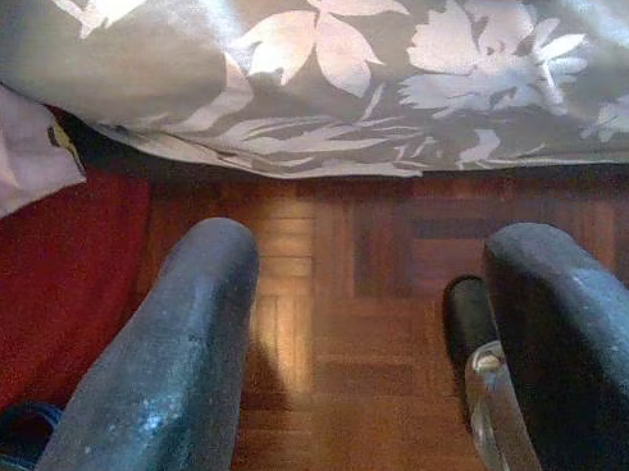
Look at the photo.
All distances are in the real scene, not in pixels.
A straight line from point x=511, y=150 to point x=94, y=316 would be 493 mm long.
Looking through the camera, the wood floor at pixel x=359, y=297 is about 680 mm away.
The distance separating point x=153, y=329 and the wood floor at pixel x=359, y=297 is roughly 624 mm.
